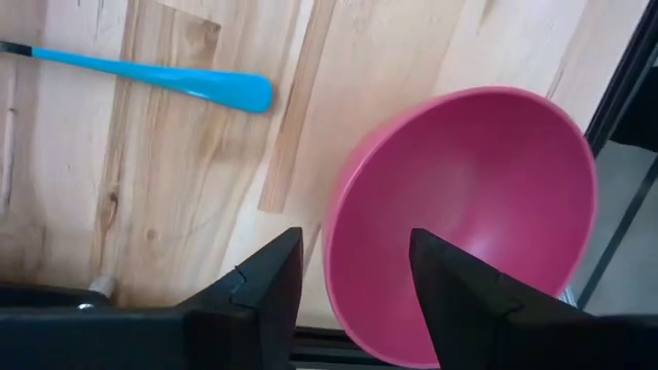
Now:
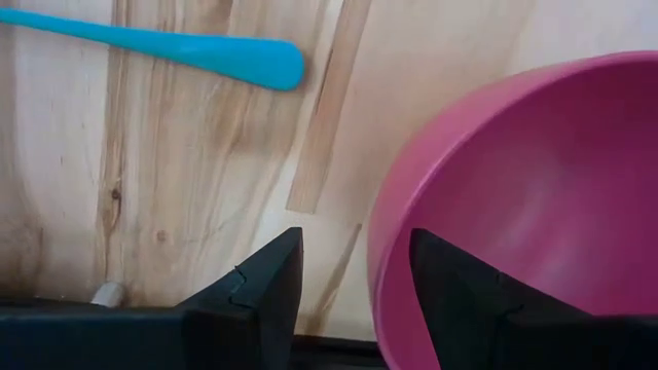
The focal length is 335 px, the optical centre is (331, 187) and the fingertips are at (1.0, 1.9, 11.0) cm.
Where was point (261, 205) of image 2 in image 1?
[237, 206]
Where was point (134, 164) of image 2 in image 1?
[131, 171]
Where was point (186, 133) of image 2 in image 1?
[176, 145]
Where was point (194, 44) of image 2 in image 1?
[185, 76]
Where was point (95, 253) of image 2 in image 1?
[91, 249]
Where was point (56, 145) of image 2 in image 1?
[65, 155]
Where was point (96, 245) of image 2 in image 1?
[93, 241]
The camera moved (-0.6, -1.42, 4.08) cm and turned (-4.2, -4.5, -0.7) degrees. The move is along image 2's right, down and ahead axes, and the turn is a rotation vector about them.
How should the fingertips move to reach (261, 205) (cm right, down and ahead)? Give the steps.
In image 1: (237, 206)
Lens distortion: small
Without the rotation = (237, 206) rotated by (4.2, 4.5, 0.7) degrees = (265, 180)
Disparity in y = 180 - 205 = -25 px
Pixels from centre = 180 - 187 = -7 px
Depth = (focal length · move down - pixels from centre · move ahead) / disparity = (335 · (-1.42) - (-7) · 4.08) / (-25) = (-475.7 - (-28.56)) / (-25) = -447.14 / (-25) = 17.9 cm
Right of the camera = (x - centre x) · depth / focal length = (261 - 331) · 17.9 / 335 = -3.7 cm
Down from the camera = (y - centre y) · depth / focal length = (205 - 187) · 17.9 / 335 = 1.0 cm
Offset = (right, down, depth) - fingertips = (-3.7, 1.0, 17.9) - (1.0, 1.9, 11.0) = (-4.7, -0.9, 6.9) cm
Between the fingers? no
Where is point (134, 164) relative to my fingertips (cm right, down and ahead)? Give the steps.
In image 1: (131, 171)
Lens distortion: small
Without the rotation = (131, 171) rotated by (4.2, 4.5, 0.7) degrees = (164, 145)
Disparity in x = 164 - 134 = 30 px
Pixels from centre = 164 - 331 = -167 px
Depth = (focal length · move right - pixels from centre · move ahead) / disparity = (335 · (-0.6) - (-167) · 4.08) / 30 = (-201 - (-681.36)) / 30 = 480.36 / 30 = 16.0 cm
Right of the camera = (x - centre x) · depth / focal length = (134 - 331) · 16.0 / 335 = -9.4 cm
Down from the camera = (y - centre y) · depth / focal length = (164 - 187) · 16.0 / 335 = -1.1 cm
Offset = (right, down, depth) - fingertips = (-9.4, -1.1, 16.0) - (1.0, 1.9, 11.0) = (-10.4, -3.0, 5.0) cm
Between the fingers? no
